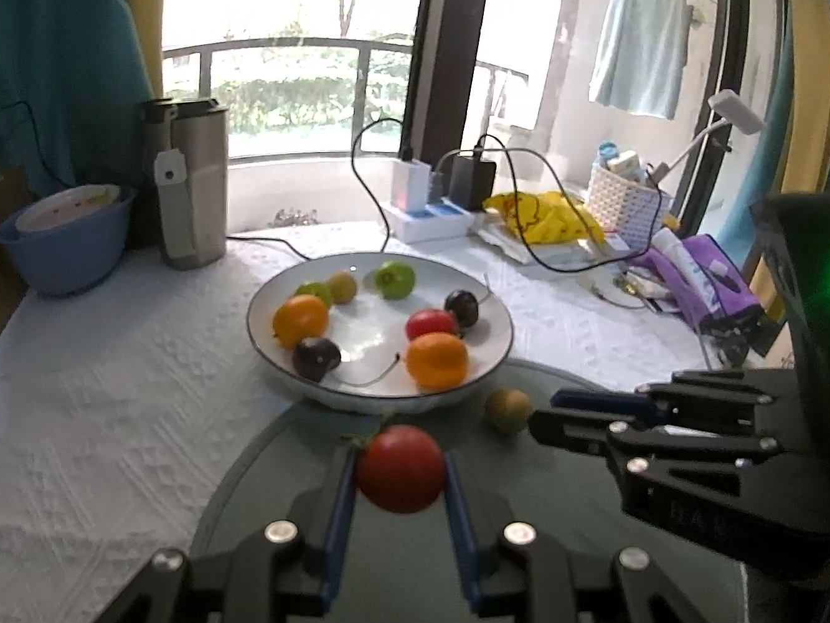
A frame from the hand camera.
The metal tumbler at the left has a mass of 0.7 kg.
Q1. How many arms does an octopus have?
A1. An octopus has eight arms.

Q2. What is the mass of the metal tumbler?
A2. 0.7 kg

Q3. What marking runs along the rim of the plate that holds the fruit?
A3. A thin dark line

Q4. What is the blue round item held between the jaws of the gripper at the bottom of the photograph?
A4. The round item held between the jaws is red rather than blue, and it looks like a tomato.

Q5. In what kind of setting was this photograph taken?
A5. Indoors, beside large windows

Q6. Give me the width of the red cherry tomato located at (400,466), please.
A6. Approximately 2.7 cm.

